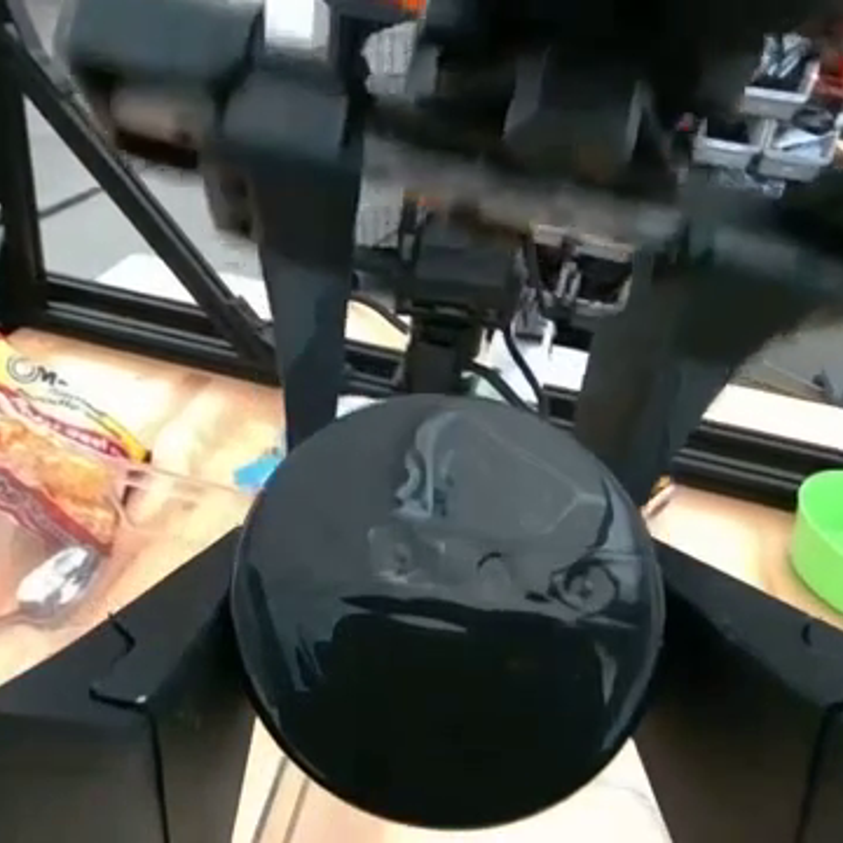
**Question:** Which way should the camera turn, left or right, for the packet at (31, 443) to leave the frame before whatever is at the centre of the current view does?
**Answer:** right

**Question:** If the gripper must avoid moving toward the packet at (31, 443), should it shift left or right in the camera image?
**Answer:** right

